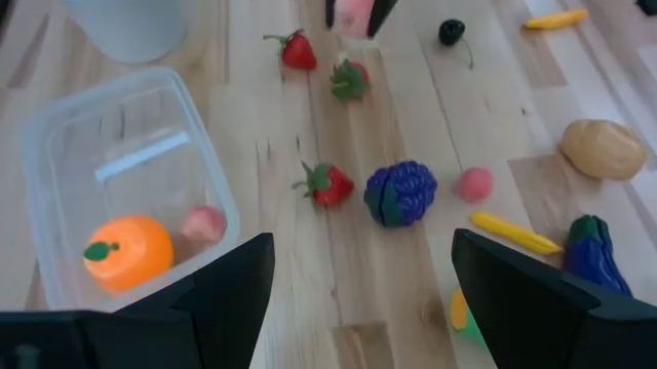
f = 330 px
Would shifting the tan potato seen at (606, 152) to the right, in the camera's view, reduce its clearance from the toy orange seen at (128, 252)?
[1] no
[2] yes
1
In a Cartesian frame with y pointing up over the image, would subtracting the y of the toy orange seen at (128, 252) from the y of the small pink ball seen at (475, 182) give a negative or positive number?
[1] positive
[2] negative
1
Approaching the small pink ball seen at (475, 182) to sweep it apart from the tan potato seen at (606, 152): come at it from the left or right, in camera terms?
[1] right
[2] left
1
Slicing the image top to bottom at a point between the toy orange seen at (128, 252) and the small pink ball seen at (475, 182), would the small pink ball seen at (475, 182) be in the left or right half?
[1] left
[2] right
2
